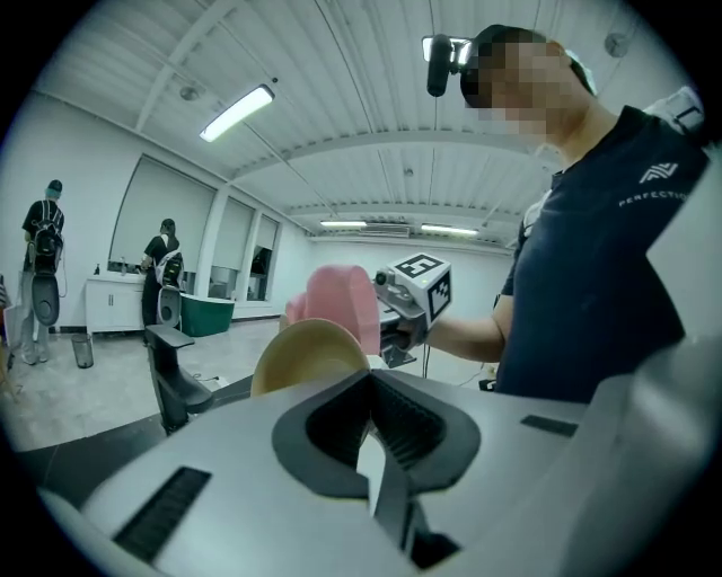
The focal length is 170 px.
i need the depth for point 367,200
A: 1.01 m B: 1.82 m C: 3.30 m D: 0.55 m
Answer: C: 3.30 m
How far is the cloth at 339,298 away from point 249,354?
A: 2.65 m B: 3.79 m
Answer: A: 2.65 m
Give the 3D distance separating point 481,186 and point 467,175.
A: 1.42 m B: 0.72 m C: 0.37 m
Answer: C: 0.37 m
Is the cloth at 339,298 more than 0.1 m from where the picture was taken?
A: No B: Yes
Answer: B: Yes
